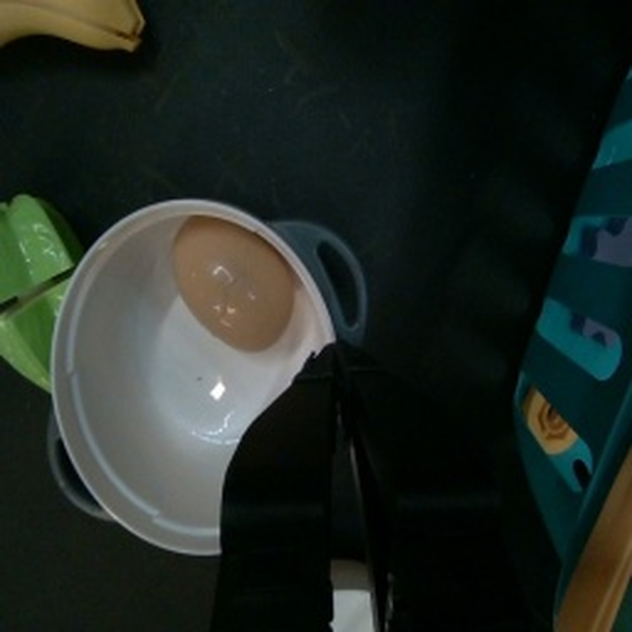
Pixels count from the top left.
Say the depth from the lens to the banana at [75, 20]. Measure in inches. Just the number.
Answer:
6.4
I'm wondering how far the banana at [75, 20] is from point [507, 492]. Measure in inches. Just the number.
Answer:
11.2
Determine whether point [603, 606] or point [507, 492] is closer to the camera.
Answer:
point [603, 606]
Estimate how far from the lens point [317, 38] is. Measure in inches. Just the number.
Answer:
7.2
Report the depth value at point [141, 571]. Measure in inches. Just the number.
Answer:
8.9
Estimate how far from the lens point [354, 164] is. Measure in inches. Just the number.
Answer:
7.6
